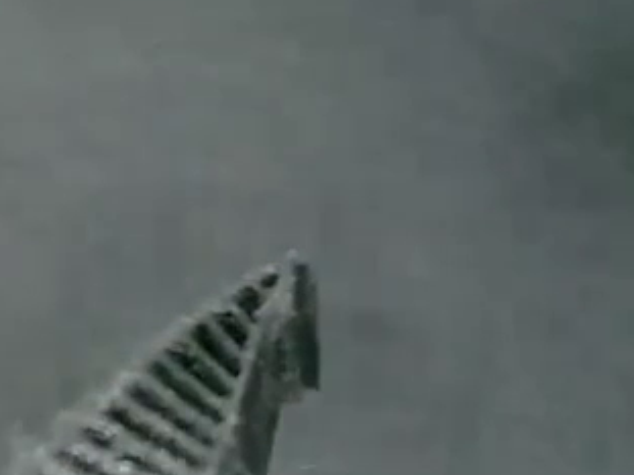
### Please tell me the depth of point 357,386 as seen from the camera. Measure in inches. Reply in plain English.
Approximately 8.1 inches.

### What is the distance between the camera and point 104,37? Measure in inches. Reply in plain English.
Point 104,37 sits about 8.5 inches away.

### the depth at point 363,231? Measure in inches. Reply in plain English.
About 8.1 inches.

### Give an estimate of the distance between point 104,37 and point 606,86. Measure in inches. Reply in plain English.
They're about 4.5 inches apart.

